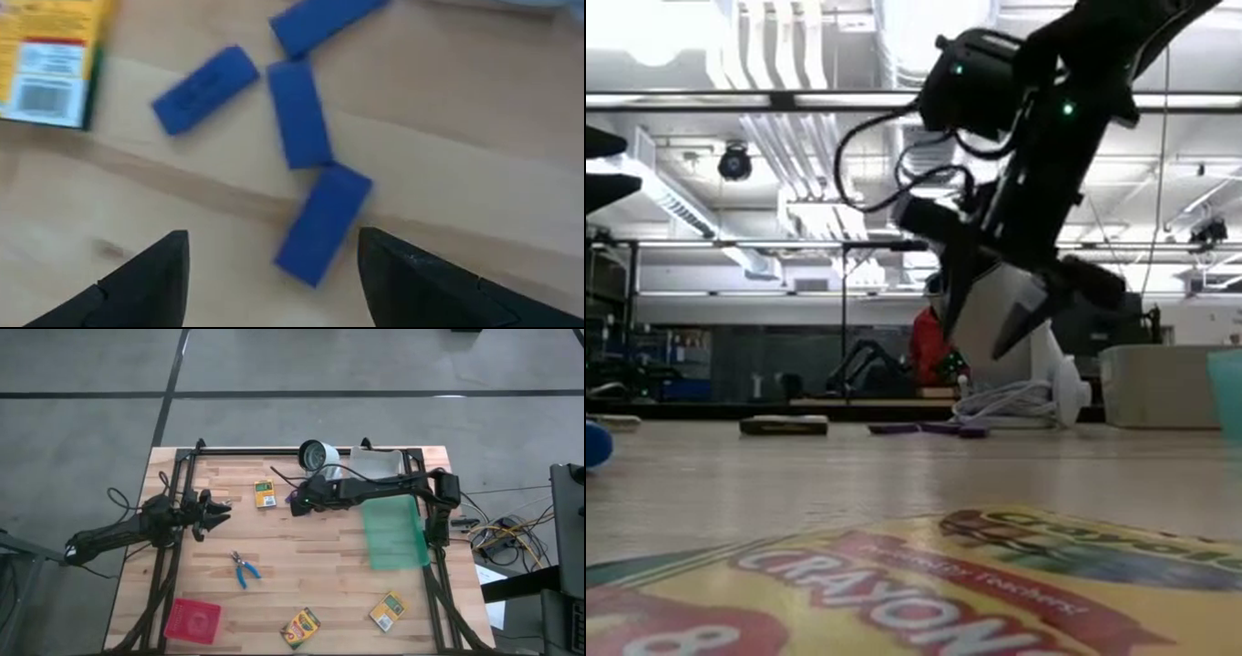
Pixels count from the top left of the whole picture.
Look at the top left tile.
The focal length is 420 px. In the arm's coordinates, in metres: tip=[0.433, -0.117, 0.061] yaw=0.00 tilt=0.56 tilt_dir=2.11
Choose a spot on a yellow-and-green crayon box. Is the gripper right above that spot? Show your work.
Yellow-and-green crayon box: pixel (48, 35)
Spot straight below the gripper: (317, 243)
Gap right in the picture ≈ -0.133 m
Gap up in the picture ≈ 0.104 m
Picture right, in the arm's axes = (cos(yaw), sin(yaw)) = (cos(0.00), sin(0.00)) = (1.000, 0.000)
Picture up, in the arm's axes = (-sin(yaw), cos(yaw)) = (0.000, 1.000)
Move = gap right · picture right + gap up · picture up = -0.133 · (1.000, 0.000) + 0.104 · (0.000, 1.000) = (-0.133, 0.104) m
Goal = tip + move = (0.433, -0.117) + (-0.133, 0.104) = (0.300, -0.013) m
Length of the move = √((-0.133)² + 0.104²) = 0.169 m
Lined up (within 0.02 m)? 0.169 ≥ 0.02, so no
